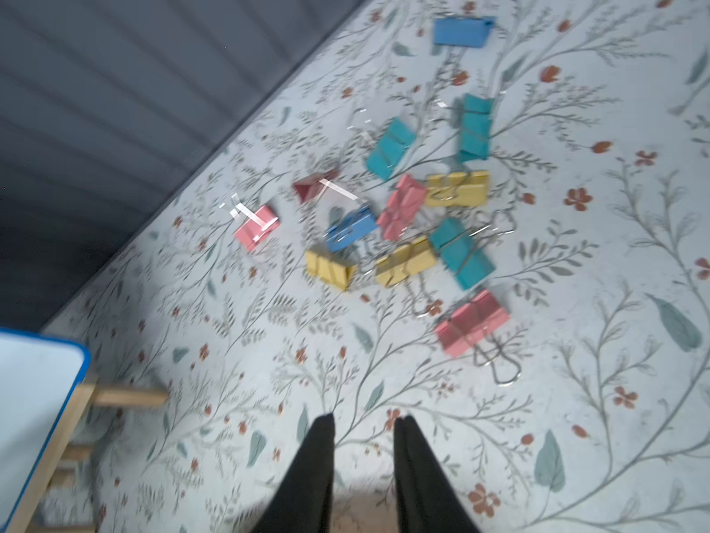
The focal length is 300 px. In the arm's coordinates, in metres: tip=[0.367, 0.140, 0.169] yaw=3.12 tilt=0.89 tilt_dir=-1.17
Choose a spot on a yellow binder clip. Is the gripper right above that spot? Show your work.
Yellow binder clip: pixel (325, 267)
Spot straight below the gripper: (460, 397)
Gap right in the image ≈ -0.114 m
Gap up in the image ≈ 0.105 m
Image right, in the arm's axes = (cos(yaw), sin(yaw)) = (cos(3.12), sin(3.12)) = (-1.000, 0.022)
Image up, in the arm's axes = (-sin(yaw), cos(yaw)) = (-0.022, -1.000)
Move = gap right * image right + gap up * image up = -0.114 * (-1.000, 0.022) + 0.105 * (-0.022, -1.000) = (0.112, -0.108) m
Target = tip + move = (0.367, 0.140) + (0.112, -0.108) = (0.479, 0.032) m
Length of the move = sqrt(0.112^2 + (-0.108)^2) = 0.156 m
Lined up (within 0.02 m)? 0.156 >= 0.02, so no
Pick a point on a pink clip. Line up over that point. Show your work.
Pink clip: pixel (482, 315)
Spot straight below the gripper: (460, 397)
Gap right in the image ≈ 0.023 m
Gap up in the image ≈ 0.053 m
Image right, in the arm's axes = (cos(yaw), sin(yaw)) = (cos(3.12), sin(3.12)) = (-1.000, 0.022)
Image up, in the arm's axes = (-sin(yaw), cos(yaw)) = (-0.022, -1.000)
Move = gap right * image right + gap up * image up = 0.023 * (-1.000, 0.022) + 0.053 * (-0.022, -1.000) = (-0.024, -0.052) m
Target = tip + move = (0.367, 0.140) + (-0.024, -0.052) = (0.343, 0.088) m
Length of the move = sqrt((-0.024)^2 + (-0.052)^2) = 0.057 m
Lined up before the move (within 0.02 m)? 0.057 >= 0.02, so no
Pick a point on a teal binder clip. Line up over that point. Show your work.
Teal binder clip: pixel (475, 121)
Spot straight below the gripper: (460, 397)
Gap right in the image ≈ 0.036 m
Gap up in the image ≈ 0.205 m
Image right, in the arm's axes = (cos(yaw), sin(yaw)) = (cos(3.12), sin(3.12)) = (-1.000, 0.022)
Image up, in the arm's axes = (-sin(yaw), cos(yaw)) = (-0.022, -1.000)
Move = gap right * image right + gap up * image up = 0.036 * (-1.000, 0.022) + 0.205 * (-0.022, -1.000) = (-0.041, -0.204) m
Target = tip + move = (0.367, 0.140) + (-0.041, -0.204) = (0.326, -0.064) m
Length of the move = sqrt((-0.041)^2 + (-0.204)^2) = 0.208 m
Lined up before the move (within 0.02 m)? 0.208 >= 0.02, so no
